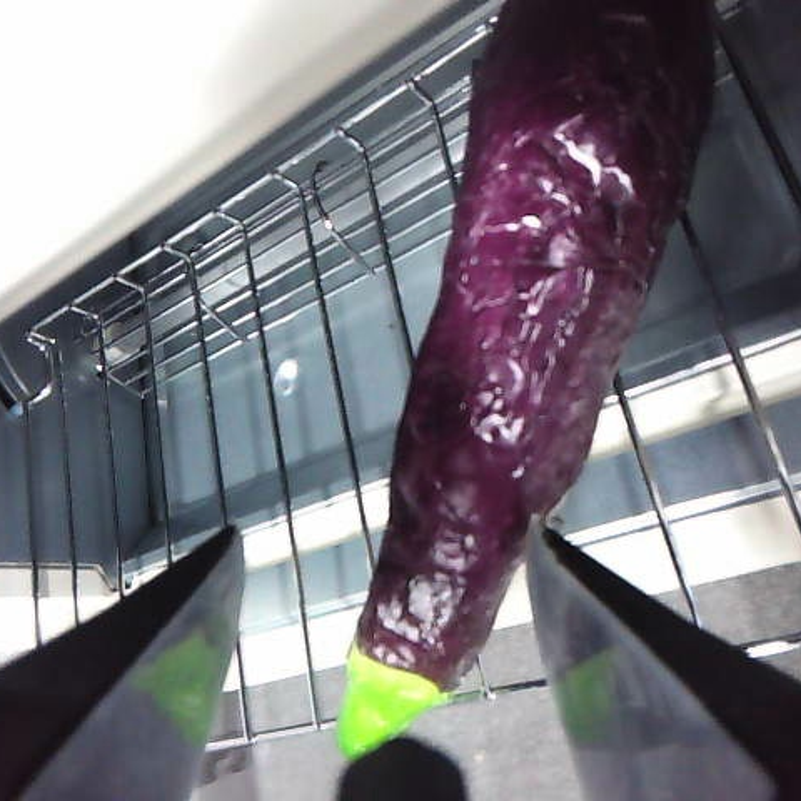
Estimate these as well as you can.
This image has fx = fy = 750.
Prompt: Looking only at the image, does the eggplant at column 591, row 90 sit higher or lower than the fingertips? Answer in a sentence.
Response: The eggplant at column 591, row 90 is higher in the image.

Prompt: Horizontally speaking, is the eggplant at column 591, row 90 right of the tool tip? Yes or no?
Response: yes

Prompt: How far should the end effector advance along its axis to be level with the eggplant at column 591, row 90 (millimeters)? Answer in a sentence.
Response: In the pointing direction, the distance still to close between the jaws and the eggplant at column 591, row 90 is 16 mm.

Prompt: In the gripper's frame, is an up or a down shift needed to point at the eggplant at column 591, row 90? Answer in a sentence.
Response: For pointing at the eggplant at column 591, row 90, the required vertical shift in the gripper's frame is up.

